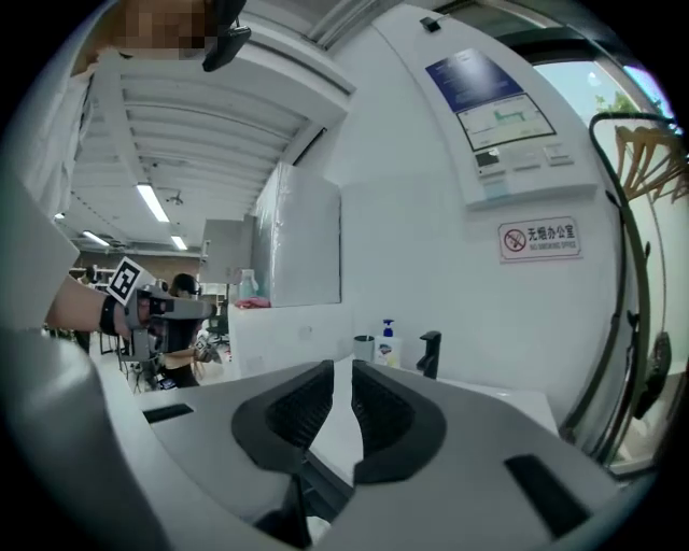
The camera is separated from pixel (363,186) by 76 centimeters.
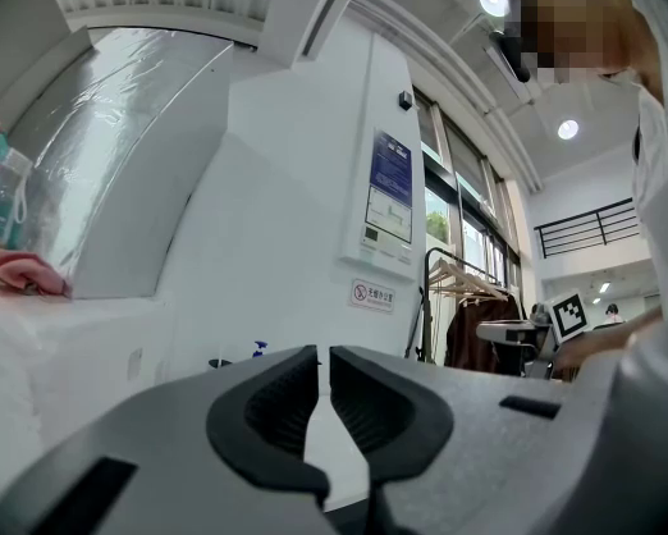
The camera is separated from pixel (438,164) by 182 centimeters.
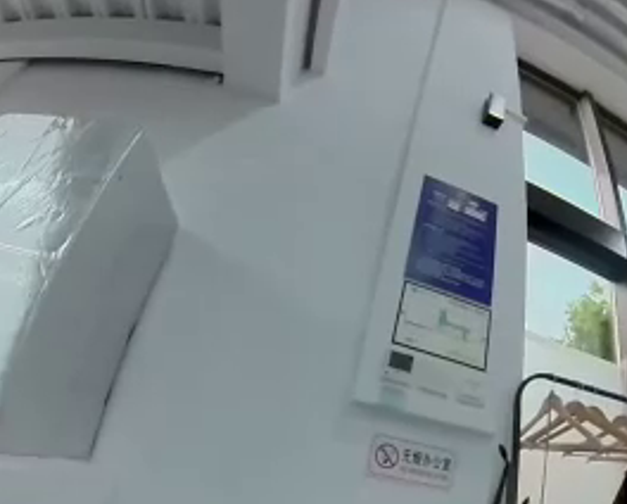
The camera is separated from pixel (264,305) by 100 centimeters.
